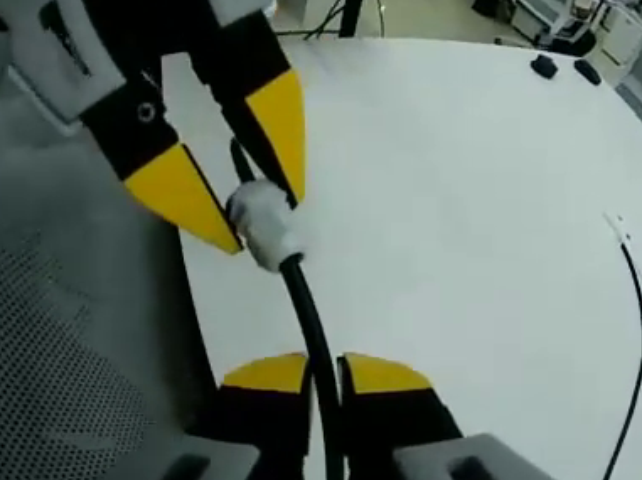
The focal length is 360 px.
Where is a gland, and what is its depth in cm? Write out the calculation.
Pixel: (263, 223)
Edges: (242, 238), (291, 209)
Apparent size = √((291 - 242)² + (238 - 209)²) = 57 px
Physical size ≈ 1.9 cm
Depth = focal length · physical size / apparent size = 360 · 1.9 / 57 = 12.0 cm
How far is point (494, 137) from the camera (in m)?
0.48
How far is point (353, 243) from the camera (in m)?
0.33
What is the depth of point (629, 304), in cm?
34.3
